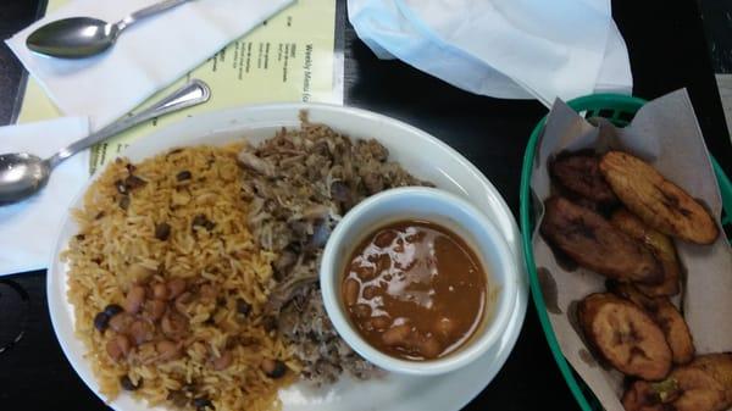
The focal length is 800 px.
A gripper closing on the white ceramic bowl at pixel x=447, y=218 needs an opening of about 10.6 centimeters.
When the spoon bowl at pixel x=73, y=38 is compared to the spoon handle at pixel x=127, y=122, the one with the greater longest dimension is the spoon handle.
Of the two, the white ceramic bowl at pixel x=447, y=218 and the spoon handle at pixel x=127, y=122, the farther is the spoon handle.
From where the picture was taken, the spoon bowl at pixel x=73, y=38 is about 54.0 centimeters away.
